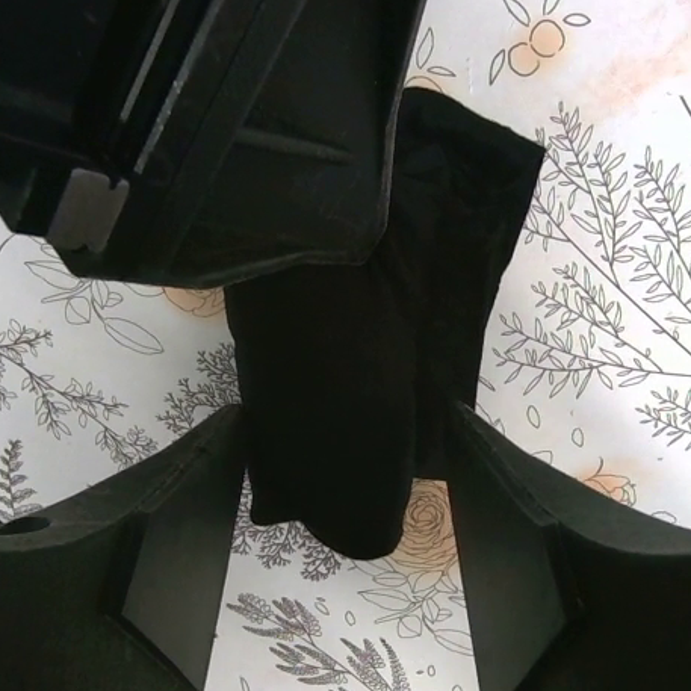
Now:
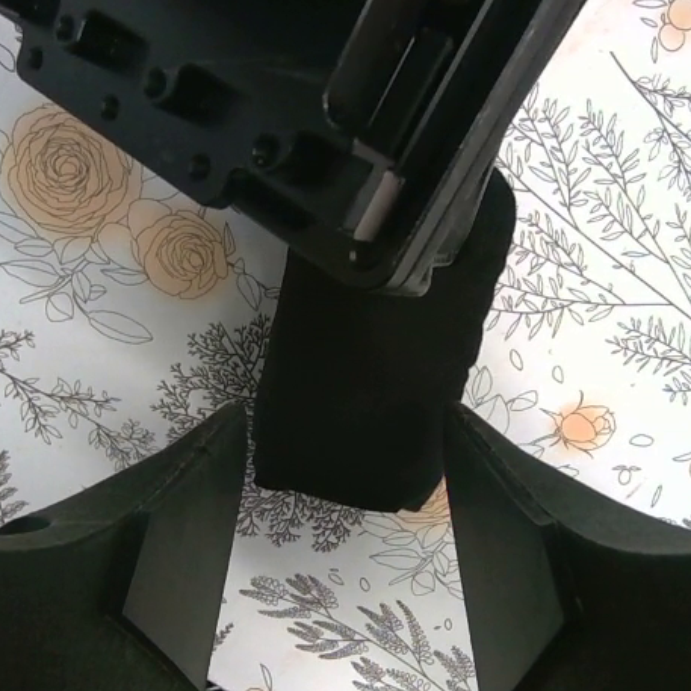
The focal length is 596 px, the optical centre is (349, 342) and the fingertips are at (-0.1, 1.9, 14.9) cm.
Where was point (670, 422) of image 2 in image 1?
out of view
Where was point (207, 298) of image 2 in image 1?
[220, 317]
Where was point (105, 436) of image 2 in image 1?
[111, 439]
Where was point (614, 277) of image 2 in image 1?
[654, 342]
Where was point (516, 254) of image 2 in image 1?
[546, 307]
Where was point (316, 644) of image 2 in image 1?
[296, 668]
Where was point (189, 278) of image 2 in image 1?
[204, 296]
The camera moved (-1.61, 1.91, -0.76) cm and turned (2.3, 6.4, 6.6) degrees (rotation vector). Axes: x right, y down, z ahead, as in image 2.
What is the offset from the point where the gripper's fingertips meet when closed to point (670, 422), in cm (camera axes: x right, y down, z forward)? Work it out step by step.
Match in image 1: out of view, so can't triangulate
Depth ≈ 20.4 cm
Right of the camera = (x - centre x) · depth / focal length = (670 - 349) · 20.4 / 596 = 11.0 cm
Down from the camera = (y - centre y) · depth / focal length = (422 - 342) · 20.4 / 596 = 2.7 cm
From the fingertips = (right, down, depth) - fingertips = (11.0, 2.7, 20.4) - (-0.1, 1.9, 14.9) = (11.1, 0.8, 5.5) cm
Between the fingers? no
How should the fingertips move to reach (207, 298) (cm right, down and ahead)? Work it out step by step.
Match in image 1: (220, 317)
Lens distortion: small
With the camera's turn undone = (220, 317) rotated by (-2.3, -6.4, -6.6) degrees = (148, 360)
Disparity in y = 360 - 298 = 62 px
Pixels from centre = 360 - 342 = 18 px
Depth = (focal length · move down - pixels from centre · move ahead) / disparity = (596 · 1.91 - 18 · (-0.76)) / 62 = (1138.36 - (-13.68)) / 62 = 1152.04 / 62 = 18.6 cm
Right of the camera = (x - centre x) · depth / focal length = (207 - 349) · 18.6 / 596 = -4.4 cm
Down from the camera = (y - centre y) · depth / focal length = (298 - 342) · 18.6 / 596 = -1.4 cm
From the fingertips = (right, down, depth) - fingertips = (-4.4, -1.4, 18.6) - (-0.1, 1.9, 14.9) = (-4.3, -3.3, 3.7) cm
Between the fingers? no
